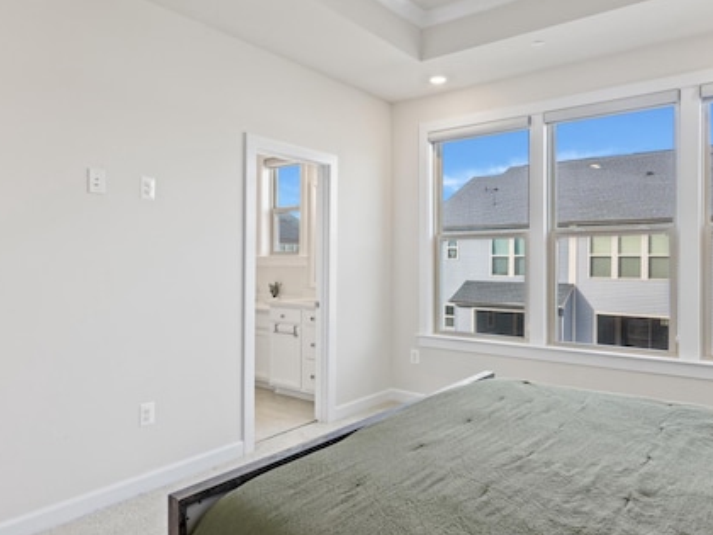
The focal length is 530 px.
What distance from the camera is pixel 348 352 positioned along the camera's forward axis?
4.31 metres

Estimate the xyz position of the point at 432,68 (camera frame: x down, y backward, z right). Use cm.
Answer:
(-144, -383, 55)

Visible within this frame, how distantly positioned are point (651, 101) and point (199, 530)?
11.8 feet

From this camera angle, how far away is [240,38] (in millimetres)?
3318

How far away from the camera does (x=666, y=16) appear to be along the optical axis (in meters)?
3.02

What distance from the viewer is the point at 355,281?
435cm

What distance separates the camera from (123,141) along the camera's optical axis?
2.75 m

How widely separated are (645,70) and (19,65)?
359 cm

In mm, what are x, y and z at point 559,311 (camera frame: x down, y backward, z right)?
(325, -3911, 1495)

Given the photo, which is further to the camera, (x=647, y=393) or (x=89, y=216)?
(x=647, y=393)

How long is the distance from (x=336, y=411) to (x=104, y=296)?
2104mm

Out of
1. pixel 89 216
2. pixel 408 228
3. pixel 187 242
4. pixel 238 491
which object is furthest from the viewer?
pixel 408 228

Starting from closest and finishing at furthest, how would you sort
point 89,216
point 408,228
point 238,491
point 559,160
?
point 238,491 → point 89,216 → point 559,160 → point 408,228

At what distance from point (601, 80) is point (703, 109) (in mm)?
653

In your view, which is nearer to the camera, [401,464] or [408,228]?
[401,464]

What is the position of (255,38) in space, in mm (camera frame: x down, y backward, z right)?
(-1440, -3317, -634)

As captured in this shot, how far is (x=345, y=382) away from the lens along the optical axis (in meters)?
4.27

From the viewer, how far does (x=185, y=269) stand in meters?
3.08

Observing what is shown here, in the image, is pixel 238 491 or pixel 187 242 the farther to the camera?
pixel 187 242

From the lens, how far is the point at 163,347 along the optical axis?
297cm

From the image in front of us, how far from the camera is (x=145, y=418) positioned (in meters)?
2.87

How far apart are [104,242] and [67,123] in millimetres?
593

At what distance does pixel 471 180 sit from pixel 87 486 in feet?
11.1
